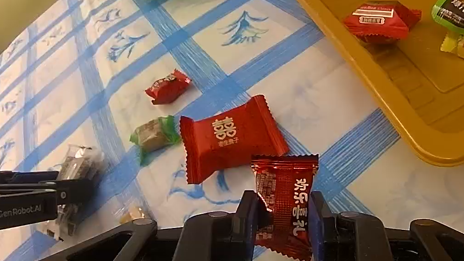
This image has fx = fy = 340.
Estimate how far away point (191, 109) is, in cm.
27.8
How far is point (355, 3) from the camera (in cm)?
30.8
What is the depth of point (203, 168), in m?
0.214
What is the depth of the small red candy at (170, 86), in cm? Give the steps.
Actual span ~ 3.8 cm
Opposite edges: (151, 102), (185, 74)
Span in pixels = sqrt((185 - 151)**2 + (102 - 74)**2) = 44 px
Depth = focal length * actual span / span in pixels = 340 * 3.8 / 44 = 29.4 cm
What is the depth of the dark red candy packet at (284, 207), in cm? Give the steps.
Actual span ~ 4.4 cm
Opposite edges: (284, 156), (284, 255)
Span in pixels = 255 - 156 = 99 px
Depth = focal length * actual span / span in pixels = 340 * 4.4 / 99 = 15.1 cm
